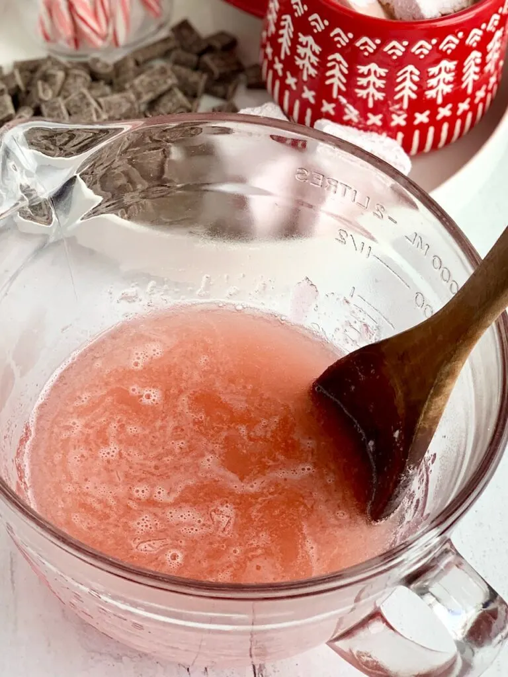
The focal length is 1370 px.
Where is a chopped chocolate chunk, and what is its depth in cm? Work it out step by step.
Location: (153, 82)
Opposite edges: (135, 95), (171, 69)
Span in the image = √((171 - 135)² + (95 - 69)²) = 44 px
True span ≈ 2.0 cm
Depth = focal length · true span / span in the image = 1370 · 2.0 / 44 = 62.3 cm
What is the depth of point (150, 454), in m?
0.472
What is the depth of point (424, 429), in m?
0.438
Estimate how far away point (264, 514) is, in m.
0.457
